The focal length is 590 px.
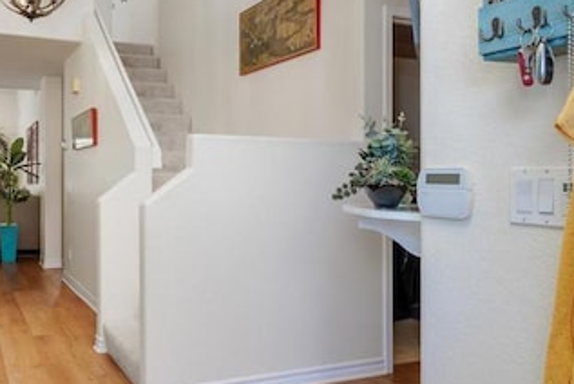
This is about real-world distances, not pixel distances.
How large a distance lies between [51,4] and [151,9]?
3.17 m

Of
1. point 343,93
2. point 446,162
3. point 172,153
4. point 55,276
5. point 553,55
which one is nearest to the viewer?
point 553,55

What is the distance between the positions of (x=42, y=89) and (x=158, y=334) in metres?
4.73

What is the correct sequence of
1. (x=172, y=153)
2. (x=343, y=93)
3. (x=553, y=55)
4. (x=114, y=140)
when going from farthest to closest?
(x=172, y=153), (x=114, y=140), (x=343, y=93), (x=553, y=55)

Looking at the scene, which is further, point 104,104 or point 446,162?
point 104,104

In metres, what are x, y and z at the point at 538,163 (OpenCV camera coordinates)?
(0.48, -0.06, 1.22)

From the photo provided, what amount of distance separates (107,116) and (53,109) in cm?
248

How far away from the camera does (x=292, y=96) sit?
4.04 m

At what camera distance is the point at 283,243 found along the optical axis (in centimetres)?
314

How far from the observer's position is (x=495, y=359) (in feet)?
4.33

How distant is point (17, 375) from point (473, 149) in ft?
9.35

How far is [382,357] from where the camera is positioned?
3.48 metres

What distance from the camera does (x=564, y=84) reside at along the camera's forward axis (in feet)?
3.82

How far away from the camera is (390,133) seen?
101 inches

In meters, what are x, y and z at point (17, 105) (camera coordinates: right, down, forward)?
(-5.20, -1.66, 10.64)

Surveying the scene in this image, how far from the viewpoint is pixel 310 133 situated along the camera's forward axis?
12.7ft

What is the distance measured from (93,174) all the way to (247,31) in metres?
1.78

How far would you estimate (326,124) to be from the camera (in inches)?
147

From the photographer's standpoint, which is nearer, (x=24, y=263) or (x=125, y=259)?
(x=125, y=259)

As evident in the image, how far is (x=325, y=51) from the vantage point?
374cm

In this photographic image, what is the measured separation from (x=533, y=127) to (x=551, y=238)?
0.71 ft

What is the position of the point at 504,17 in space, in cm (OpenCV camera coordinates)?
(41, -33, 117)

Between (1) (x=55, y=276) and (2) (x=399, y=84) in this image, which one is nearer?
(2) (x=399, y=84)
